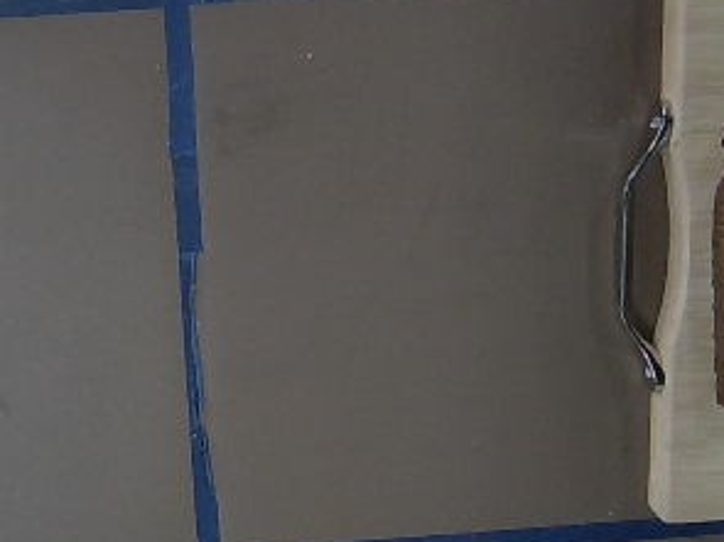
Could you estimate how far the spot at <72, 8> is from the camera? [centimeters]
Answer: It's about 42.2 centimeters away.
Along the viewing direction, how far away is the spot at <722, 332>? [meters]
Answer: That's 0.468 meters.
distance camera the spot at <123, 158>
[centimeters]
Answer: It's about 43.8 centimeters away.
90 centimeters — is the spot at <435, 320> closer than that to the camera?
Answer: Yep
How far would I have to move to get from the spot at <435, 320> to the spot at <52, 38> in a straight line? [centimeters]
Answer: The distance is about 18.9 centimeters.
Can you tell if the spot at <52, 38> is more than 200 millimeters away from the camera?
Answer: Yep
